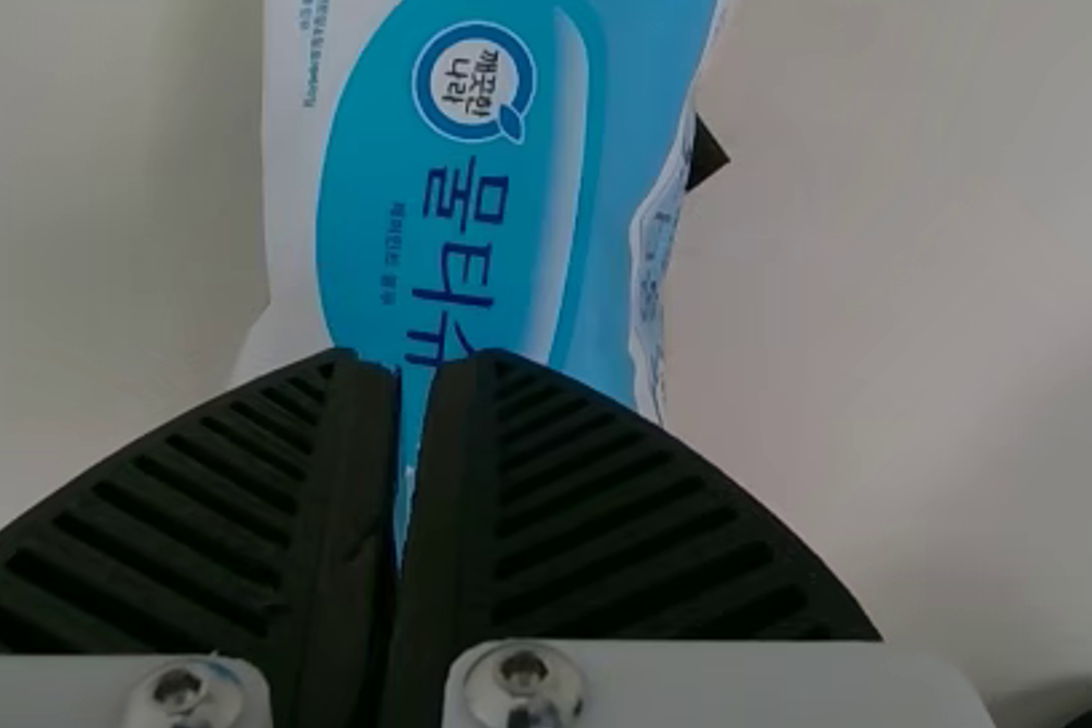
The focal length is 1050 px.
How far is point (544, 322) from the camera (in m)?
0.17
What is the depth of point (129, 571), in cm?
8.7
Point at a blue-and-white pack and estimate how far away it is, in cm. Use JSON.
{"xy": [475, 156], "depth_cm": 17.0}
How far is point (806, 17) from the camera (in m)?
0.21
